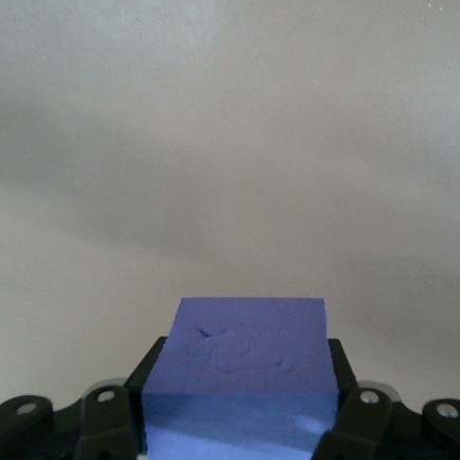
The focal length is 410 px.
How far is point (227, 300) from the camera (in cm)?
16.3
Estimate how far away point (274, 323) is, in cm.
14.9
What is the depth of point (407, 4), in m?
0.27
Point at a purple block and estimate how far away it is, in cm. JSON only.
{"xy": [241, 388], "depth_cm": 11.6}
